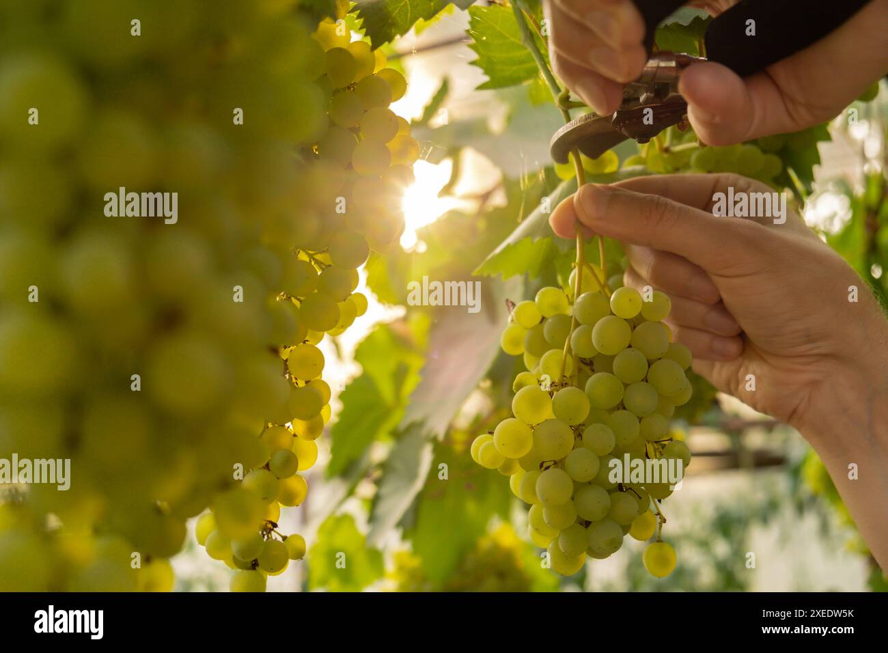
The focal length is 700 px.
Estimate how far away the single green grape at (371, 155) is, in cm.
43.0
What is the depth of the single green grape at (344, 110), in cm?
42.7
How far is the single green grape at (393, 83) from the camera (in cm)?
48.2
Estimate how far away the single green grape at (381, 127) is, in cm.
43.5
